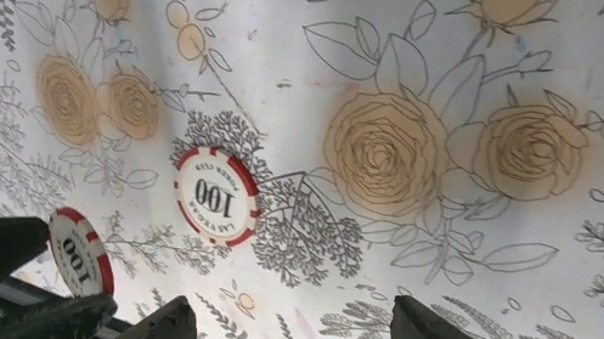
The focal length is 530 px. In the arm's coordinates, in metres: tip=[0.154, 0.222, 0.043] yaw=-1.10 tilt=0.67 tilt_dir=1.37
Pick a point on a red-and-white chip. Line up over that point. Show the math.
Red-and-white chip: at (214, 186)
Going straight down, the gripper lands at: (356, 249)
Offset right in the picture ≈ -0.057 m
Offset up in the picture ≈ 0.013 m
Picture right, in the arm's axes = (cos(yaw), sin(yaw)) = (cos(-1.10), sin(-1.10)) = (0.454, -0.891)
Picture up, in the arm's axes = (-sin(yaw), cos(yaw)) = (0.891, 0.454)
Move = offset right · picture right + offset up · picture up = -0.057 · (0.454, -0.891) + 0.013 · (0.891, 0.454) = (-0.014, 0.057) m
Goal = tip + move = (0.154, 0.222) + (-0.014, 0.057) = (0.140, 0.279) m
Distance to move = √((-0.014)² + 0.057²) = 0.059 m
Lined up before moving (within 0.02 m)? 0.059 ≥ 0.02, so no
